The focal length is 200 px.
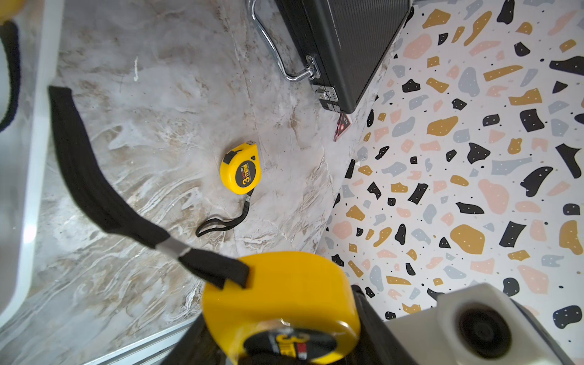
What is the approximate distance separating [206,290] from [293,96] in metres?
0.297

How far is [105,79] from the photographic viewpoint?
16.3 centimetres

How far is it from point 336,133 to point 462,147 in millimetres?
301

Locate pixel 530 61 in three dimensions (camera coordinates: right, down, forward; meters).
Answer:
(0.482, -0.242, 0.410)

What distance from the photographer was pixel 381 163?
1.885 ft

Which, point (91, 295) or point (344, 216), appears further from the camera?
point (344, 216)

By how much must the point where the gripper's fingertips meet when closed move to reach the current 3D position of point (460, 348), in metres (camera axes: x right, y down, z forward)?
(0.084, 0.022, 0.005)

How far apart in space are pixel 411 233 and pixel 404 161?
0.178 meters

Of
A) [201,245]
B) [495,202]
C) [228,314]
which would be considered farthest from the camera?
[495,202]

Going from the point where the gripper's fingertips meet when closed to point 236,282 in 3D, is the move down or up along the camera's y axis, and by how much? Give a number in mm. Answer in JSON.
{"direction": "up", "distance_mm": 23}

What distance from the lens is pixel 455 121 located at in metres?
0.479

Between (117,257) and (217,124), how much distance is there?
0.173 meters

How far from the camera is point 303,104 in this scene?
1.102ft

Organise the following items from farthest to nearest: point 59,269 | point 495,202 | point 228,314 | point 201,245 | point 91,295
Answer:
point 495,202, point 201,245, point 91,295, point 59,269, point 228,314

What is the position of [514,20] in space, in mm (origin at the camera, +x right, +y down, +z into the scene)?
(464, -326, 422)

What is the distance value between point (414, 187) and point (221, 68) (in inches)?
20.28

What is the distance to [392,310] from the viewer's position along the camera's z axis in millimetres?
559

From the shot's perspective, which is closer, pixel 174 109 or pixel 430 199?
pixel 174 109

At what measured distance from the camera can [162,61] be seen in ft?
0.604

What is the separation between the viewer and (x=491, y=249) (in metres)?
0.443

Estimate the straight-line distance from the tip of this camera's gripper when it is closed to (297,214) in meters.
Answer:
0.359

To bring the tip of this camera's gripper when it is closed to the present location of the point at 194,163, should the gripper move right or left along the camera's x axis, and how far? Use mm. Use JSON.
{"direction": "left", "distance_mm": 111}

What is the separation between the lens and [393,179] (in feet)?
1.826

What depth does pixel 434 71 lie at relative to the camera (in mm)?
502

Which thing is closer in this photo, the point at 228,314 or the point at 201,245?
the point at 228,314

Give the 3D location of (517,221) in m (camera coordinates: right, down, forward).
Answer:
(0.471, 0.060, 0.420)

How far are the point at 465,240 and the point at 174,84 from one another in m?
0.616
